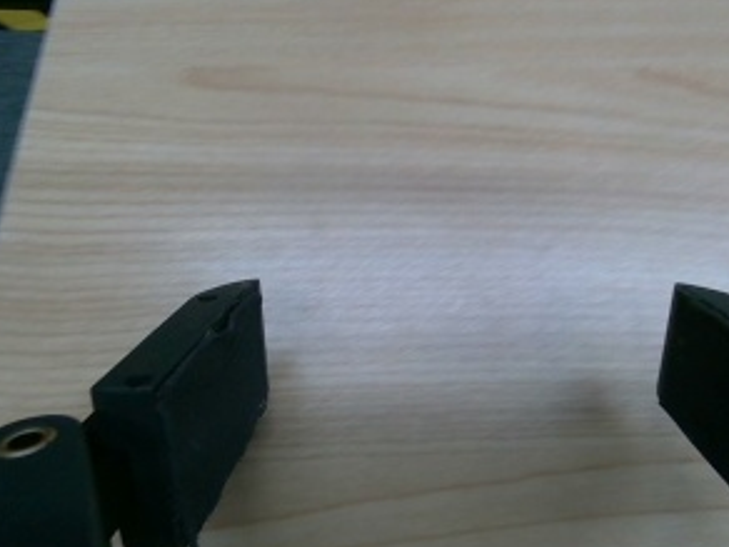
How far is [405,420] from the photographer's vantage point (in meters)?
0.105

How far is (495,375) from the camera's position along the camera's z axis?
10.8 centimetres

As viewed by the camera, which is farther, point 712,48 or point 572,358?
point 712,48

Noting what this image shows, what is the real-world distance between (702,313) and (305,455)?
2.87 inches

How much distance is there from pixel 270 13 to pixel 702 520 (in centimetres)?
15.3

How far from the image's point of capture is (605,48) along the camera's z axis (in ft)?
0.459

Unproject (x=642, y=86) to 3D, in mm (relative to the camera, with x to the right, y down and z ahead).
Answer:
(72, -49, 135)

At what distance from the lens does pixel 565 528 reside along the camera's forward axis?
3.82 inches

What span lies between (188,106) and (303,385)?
2.93 inches

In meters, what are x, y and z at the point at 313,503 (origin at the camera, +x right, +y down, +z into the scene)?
(-0.009, 0.043, 0.100)

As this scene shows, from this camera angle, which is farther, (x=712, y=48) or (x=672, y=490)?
(x=712, y=48)

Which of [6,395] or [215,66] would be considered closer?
[6,395]

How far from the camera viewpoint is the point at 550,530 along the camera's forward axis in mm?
97

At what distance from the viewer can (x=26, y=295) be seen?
118 mm

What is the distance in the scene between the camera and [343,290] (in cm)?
11.6

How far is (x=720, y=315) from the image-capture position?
2.89 inches

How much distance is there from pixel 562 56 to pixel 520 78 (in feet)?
0.047

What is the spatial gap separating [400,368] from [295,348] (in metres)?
0.022

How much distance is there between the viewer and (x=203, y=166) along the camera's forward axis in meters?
0.128

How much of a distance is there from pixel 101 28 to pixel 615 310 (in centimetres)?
14.4

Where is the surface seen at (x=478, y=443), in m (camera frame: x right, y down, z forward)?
(0.022, 0.033, 0.103)
